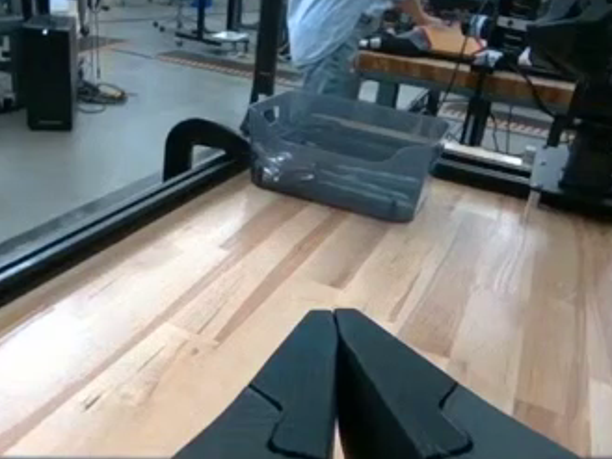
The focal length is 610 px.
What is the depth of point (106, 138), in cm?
350.7
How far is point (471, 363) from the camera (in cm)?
39.6
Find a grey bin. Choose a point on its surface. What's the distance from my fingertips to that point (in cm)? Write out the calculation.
Where the fingertips would meet: pixel (338, 338), depth ≈ 11.0 cm
Grey bin: pixel (343, 129), depth ≈ 76.0 cm
Forward = object depth − fingertip depth = 76.0 − 11.0 = 65.0 cm
Right of the fingertips ≈ 6.6 cm
Down from the fingertips ≈ -15.1 cm
Straight-line distance = √(forward² + right² + down²) = √(65.0² + 6.6² + (-15.1)²) = 67.1 cm
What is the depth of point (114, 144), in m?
3.419
